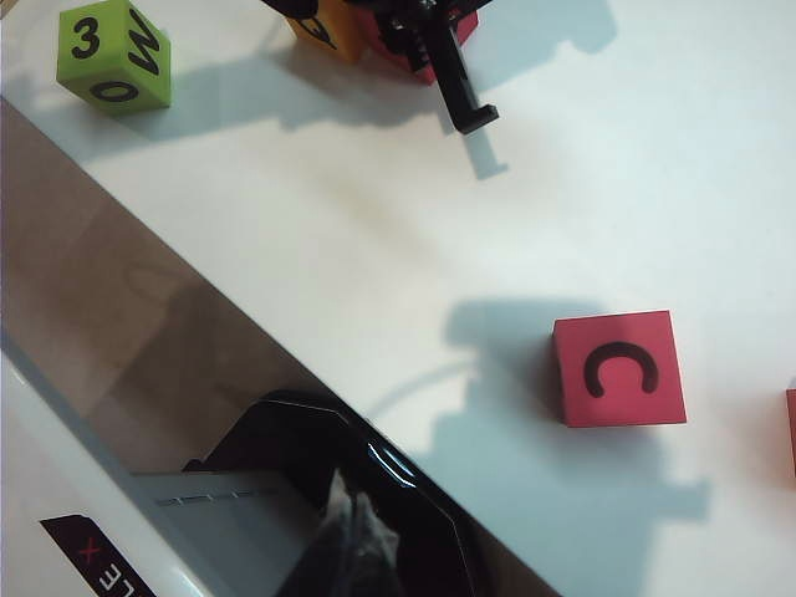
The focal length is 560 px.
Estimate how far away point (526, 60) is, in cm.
35.2
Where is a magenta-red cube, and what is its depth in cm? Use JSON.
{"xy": [617, 360], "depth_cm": 26.1}
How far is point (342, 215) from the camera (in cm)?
36.0
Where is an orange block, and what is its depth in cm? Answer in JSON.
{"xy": [332, 30], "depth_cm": 34.3}
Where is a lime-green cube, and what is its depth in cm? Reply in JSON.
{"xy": [115, 55], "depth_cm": 35.8}
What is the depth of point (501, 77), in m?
0.353
